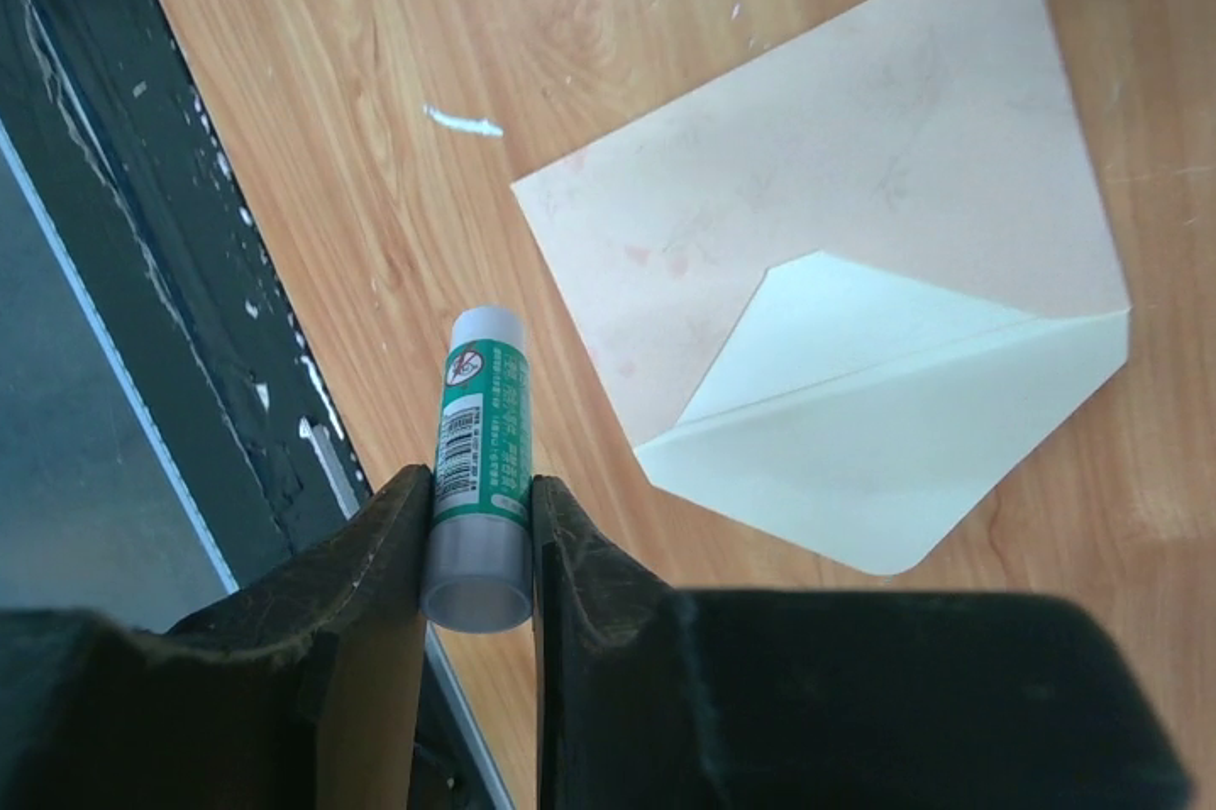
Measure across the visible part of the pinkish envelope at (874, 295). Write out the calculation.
Physical size ≈ 16.4 cm
Opposite edges: (753, 61), (979, 498)
Size in pixels = √((979 − 753)² + (498 − 61)²) = 492 px
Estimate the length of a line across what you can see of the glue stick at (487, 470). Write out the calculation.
Physical size ≈ 1.7 cm
Opposite edges: (436, 470), (529, 470)
Size in pixels = 529 − 436 = 93 px
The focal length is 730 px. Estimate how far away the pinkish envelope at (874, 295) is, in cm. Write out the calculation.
Depth = focal length × physical size / size in pixels = 730 × 16.4 / 492 = 24.3 cm
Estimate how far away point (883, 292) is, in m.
0.234
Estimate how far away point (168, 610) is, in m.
0.455
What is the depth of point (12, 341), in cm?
41.2
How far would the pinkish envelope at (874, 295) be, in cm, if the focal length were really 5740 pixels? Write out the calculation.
Depth = focal length × physical size / size in pixels = 5740 × 16.4 / 492 = 191.3 cm
